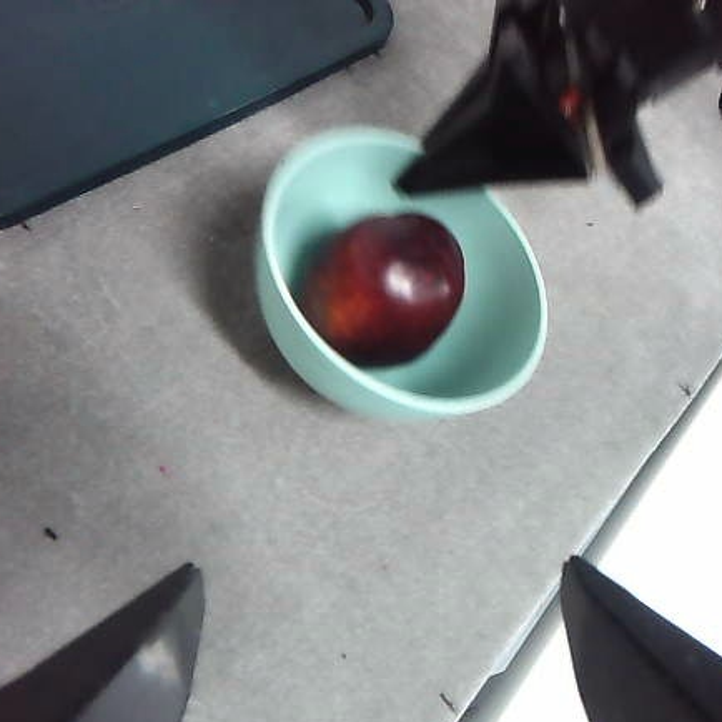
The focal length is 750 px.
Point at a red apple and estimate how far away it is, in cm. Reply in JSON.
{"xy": [385, 290], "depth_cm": 29.0}
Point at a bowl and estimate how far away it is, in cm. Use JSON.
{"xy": [333, 182], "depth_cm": 31.8}
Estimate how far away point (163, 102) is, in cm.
33.9
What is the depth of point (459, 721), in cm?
29.5
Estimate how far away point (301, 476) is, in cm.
30.4
